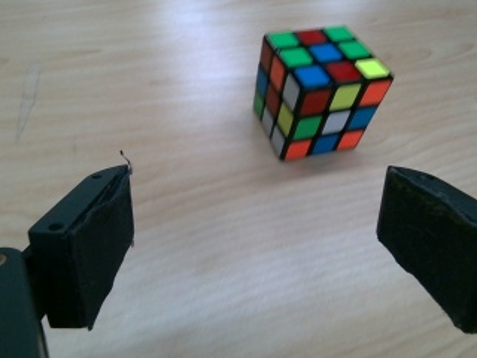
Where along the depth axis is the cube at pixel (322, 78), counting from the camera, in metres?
Maybe 0.167 m.

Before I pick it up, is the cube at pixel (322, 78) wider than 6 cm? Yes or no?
yes

